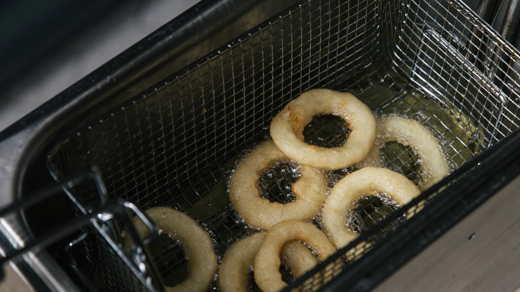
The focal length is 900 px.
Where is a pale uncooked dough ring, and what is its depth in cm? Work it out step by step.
Pixel: (324, 106)
Opposite edges: (271, 128), (374, 129)
Span in the image = √((374 - 271)² + (129 - 128)²) = 103 px
Real span ≈ 8.3 cm
Depth = focal length · real span / span in the image = 900 · 8.3 / 103 = 72.5 cm
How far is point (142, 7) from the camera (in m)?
0.847
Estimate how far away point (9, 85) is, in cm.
82.1
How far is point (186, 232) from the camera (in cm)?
68.8
